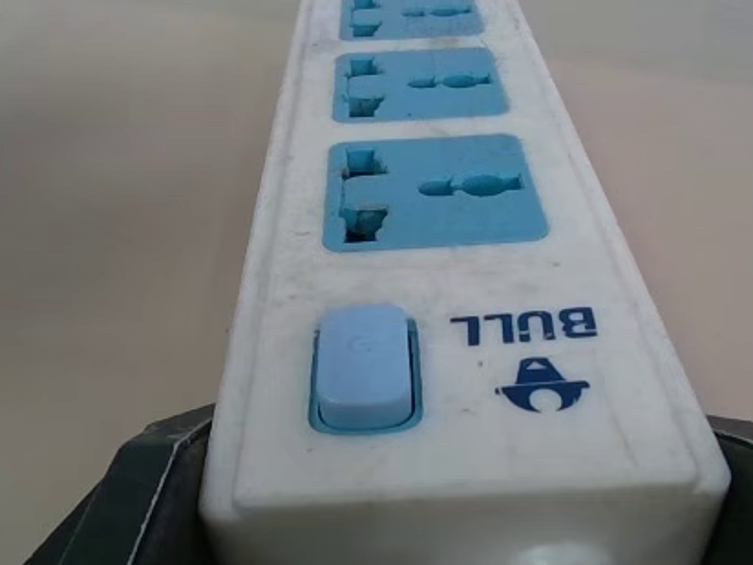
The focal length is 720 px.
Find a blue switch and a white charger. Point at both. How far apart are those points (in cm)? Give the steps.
Blue switch: pixel (366, 388), depth ≈ 7.7 cm
White charger: pixel (459, 425), depth ≈ 7.7 cm
Offset in the image plane ≈ 1.1 cm
Depth offset = 7.7 - 7.7 = 0.0 cm
Straight-line distance = sqrt(offset in the image plane^2 + depth offset^2) = sqrt(1.1^2 + 0.0^2) = 1.1 cm
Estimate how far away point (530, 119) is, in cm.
12.7
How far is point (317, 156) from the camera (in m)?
0.121
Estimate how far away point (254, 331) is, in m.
0.089
